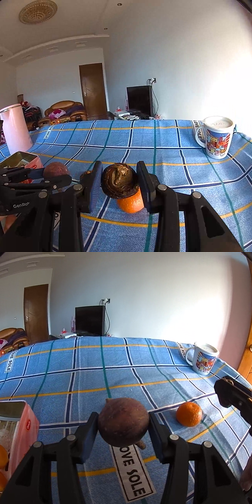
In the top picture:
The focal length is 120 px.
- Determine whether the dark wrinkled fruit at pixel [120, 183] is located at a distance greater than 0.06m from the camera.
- Yes
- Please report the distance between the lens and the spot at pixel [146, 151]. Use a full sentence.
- The spot at pixel [146, 151] has a depth from the camera of 0.331m.
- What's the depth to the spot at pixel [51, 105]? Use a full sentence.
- Measured from the camera, the spot at pixel [51, 105] is 3.621m away.
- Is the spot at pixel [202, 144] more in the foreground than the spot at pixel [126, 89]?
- Yes
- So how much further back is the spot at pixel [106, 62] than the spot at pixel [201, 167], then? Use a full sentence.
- Compared with the spot at pixel [201, 167], the spot at pixel [106, 62] is farther from the lens by 3.529m.
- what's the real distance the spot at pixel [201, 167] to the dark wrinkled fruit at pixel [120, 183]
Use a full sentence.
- Going straight from the spot at pixel [201, 167] to the dark wrinkled fruit at pixel [120, 183] covers 0.237m.
